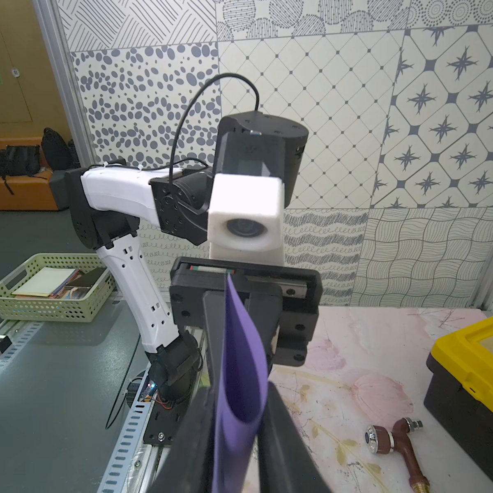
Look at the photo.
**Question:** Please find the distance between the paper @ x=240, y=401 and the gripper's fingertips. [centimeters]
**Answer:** 0.4

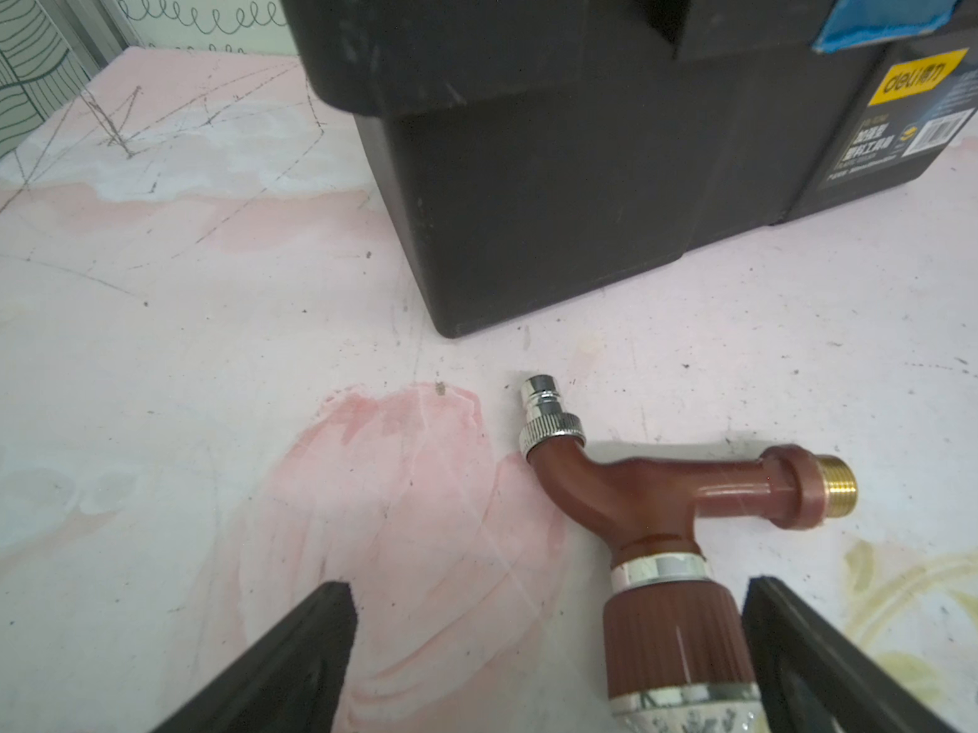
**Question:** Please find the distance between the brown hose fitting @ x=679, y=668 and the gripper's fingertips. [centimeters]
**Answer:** 3.5

